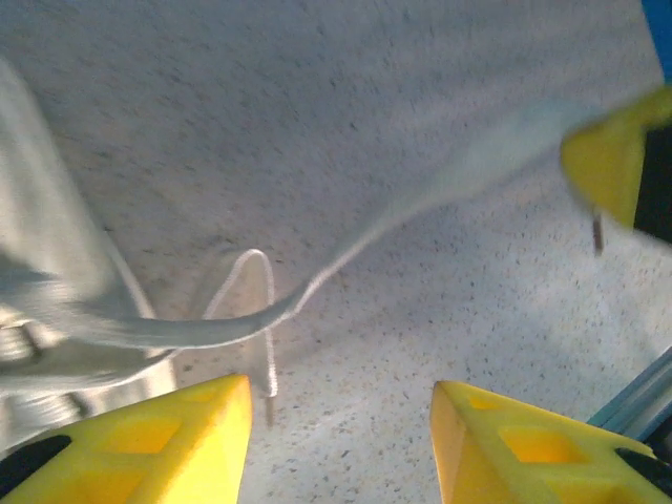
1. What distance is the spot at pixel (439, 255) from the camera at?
About 0.295 m from the camera.
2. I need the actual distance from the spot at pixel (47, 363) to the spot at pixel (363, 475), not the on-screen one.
Best guess: 0.192 m.
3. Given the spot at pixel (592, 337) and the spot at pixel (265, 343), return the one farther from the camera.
It's the spot at pixel (592, 337).
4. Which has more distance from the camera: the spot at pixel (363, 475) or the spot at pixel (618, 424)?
The spot at pixel (618, 424) is deeper.
